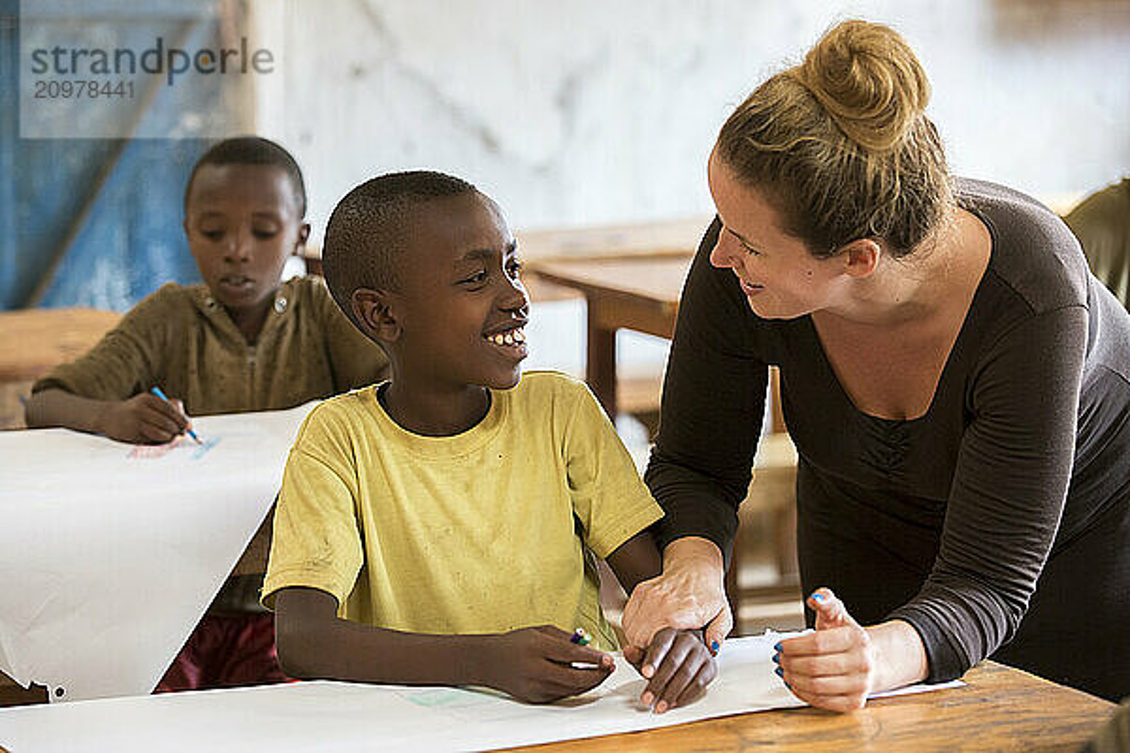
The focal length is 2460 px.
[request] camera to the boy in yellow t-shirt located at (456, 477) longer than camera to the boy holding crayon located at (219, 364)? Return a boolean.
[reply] False
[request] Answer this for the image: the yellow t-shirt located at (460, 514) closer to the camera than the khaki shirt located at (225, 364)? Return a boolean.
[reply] True
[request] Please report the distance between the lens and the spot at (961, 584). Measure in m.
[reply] 2.03m
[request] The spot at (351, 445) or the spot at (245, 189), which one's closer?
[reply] The spot at (351, 445)
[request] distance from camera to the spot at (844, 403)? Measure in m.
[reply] 2.22m
